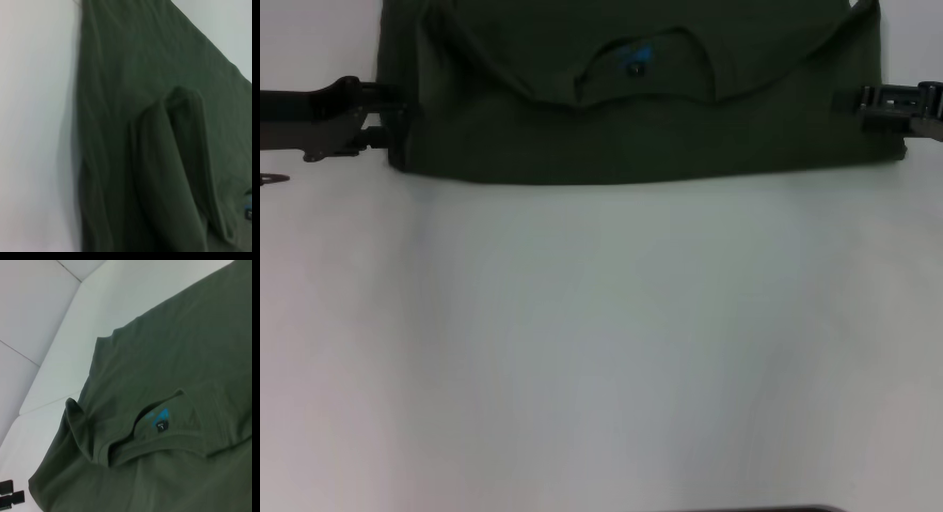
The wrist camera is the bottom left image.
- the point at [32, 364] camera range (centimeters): 104.5
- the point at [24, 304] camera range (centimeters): 106.8
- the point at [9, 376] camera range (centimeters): 98.5
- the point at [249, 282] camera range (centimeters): 42.3
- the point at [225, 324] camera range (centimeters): 41.5
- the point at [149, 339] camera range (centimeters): 53.1
